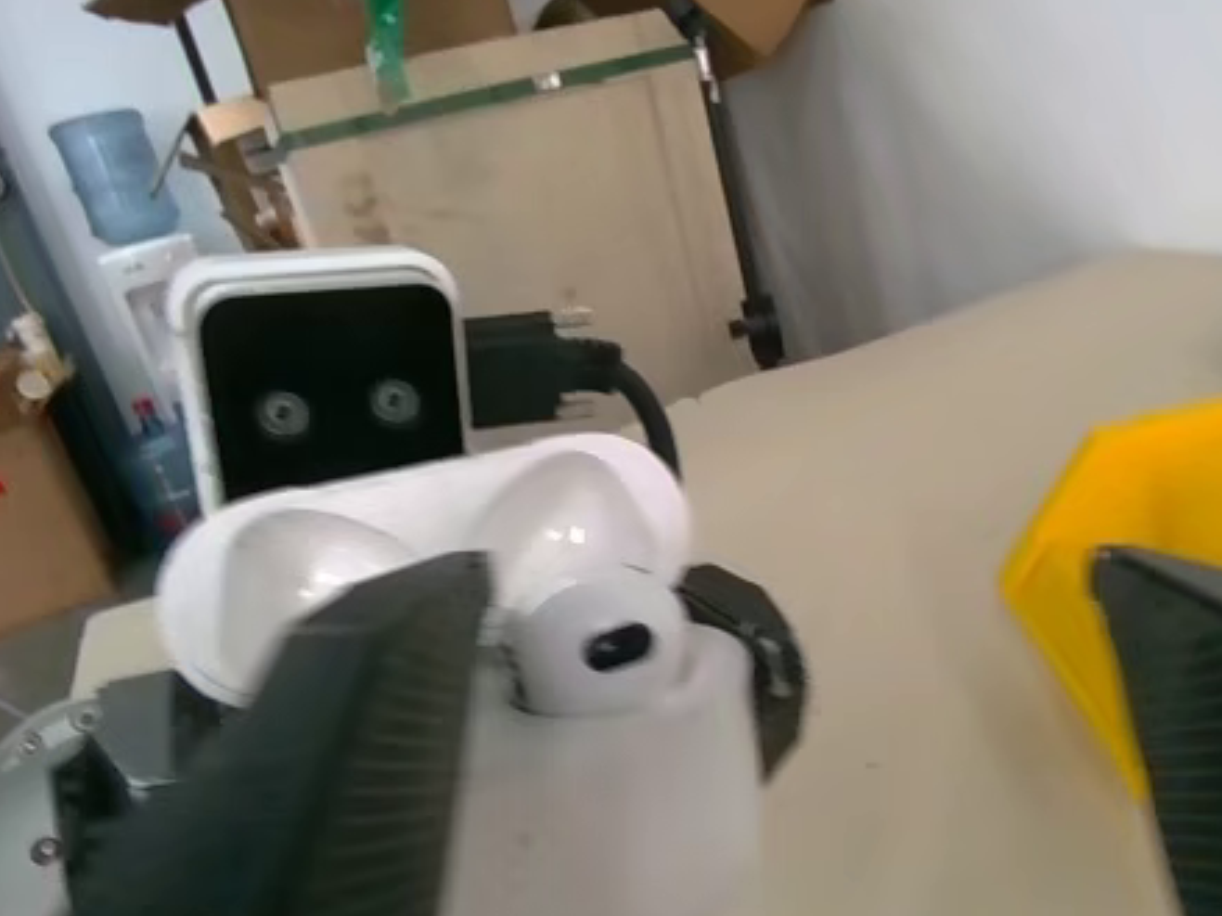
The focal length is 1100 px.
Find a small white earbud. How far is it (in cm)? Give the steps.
Position in the image: (597, 644)
Edges: (583, 576), (617, 714)
Span in pixels = √((617 - 583)² + (714 - 576)²) = 142 px
Actual span ≈ 1.4 cm
Distance from the camera = focal length × actual span / span in pixels = 1100 × 1.4 / 142 = 10.8 cm
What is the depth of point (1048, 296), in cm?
81.3
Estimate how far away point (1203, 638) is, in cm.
8.3
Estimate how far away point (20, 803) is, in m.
0.222
